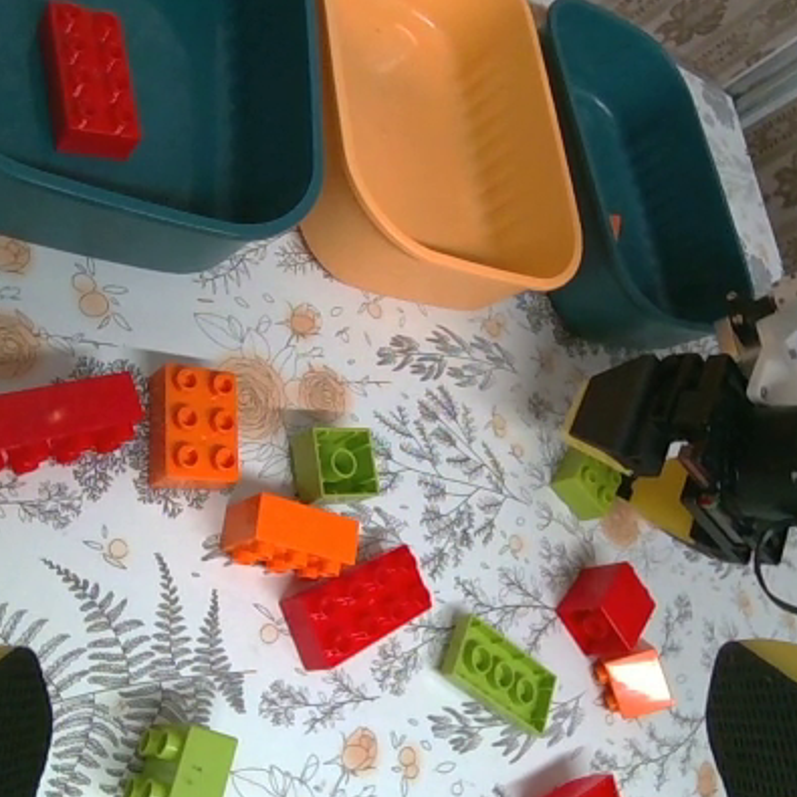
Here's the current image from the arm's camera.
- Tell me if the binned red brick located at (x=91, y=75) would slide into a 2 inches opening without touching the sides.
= yes
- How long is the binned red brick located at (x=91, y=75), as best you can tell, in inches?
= 2.6
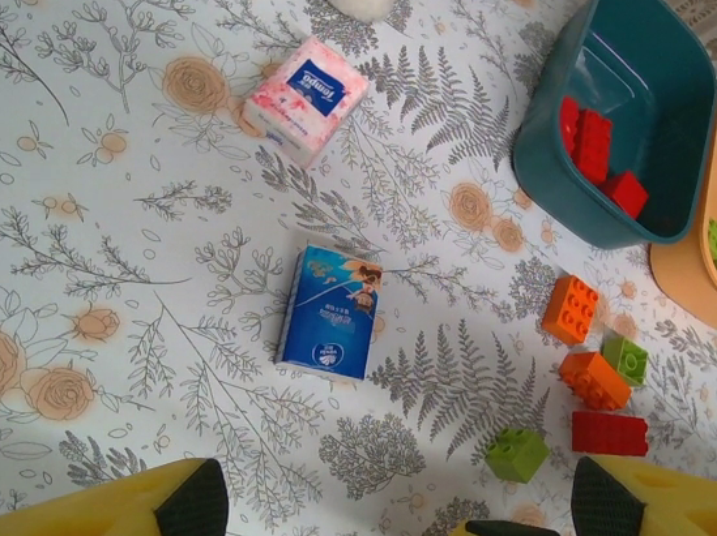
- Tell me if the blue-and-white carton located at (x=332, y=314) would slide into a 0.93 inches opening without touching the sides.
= no
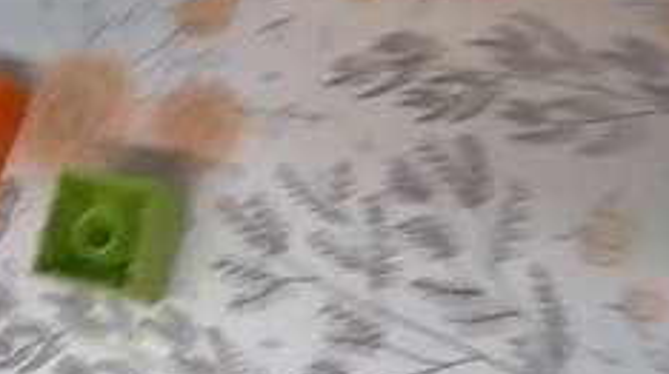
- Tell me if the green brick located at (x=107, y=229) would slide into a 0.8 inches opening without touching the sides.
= no
